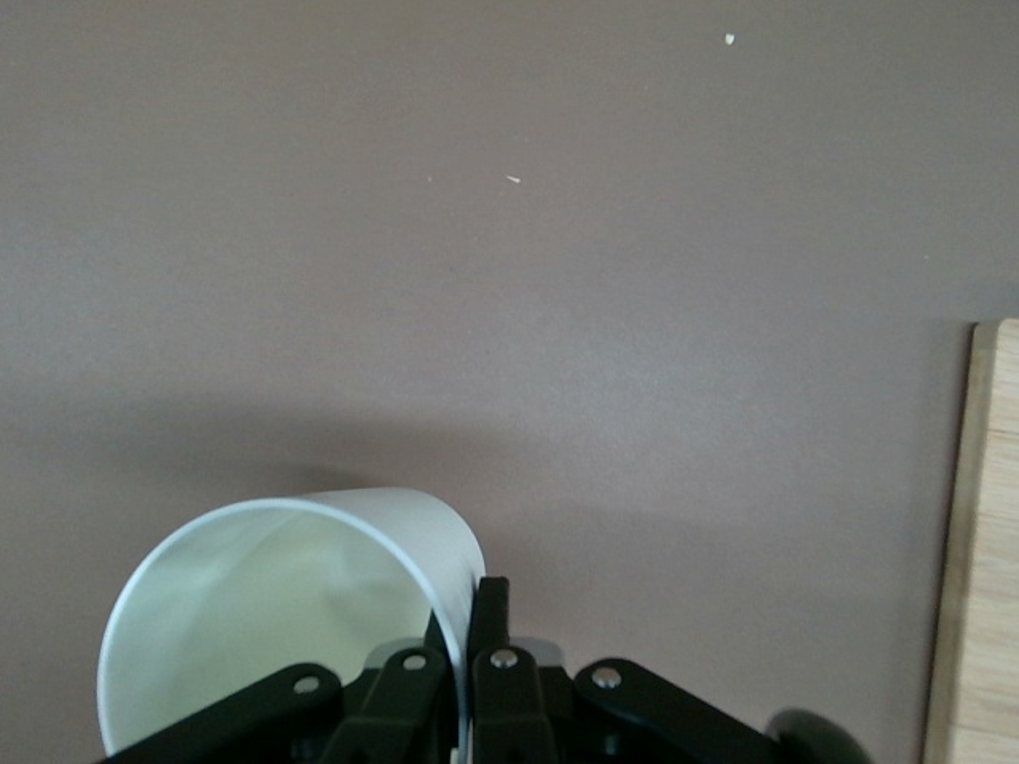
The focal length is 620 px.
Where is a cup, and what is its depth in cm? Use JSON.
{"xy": [266, 584], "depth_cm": 19.4}
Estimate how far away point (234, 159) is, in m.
0.286
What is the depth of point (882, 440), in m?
0.286
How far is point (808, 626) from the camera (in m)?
0.280
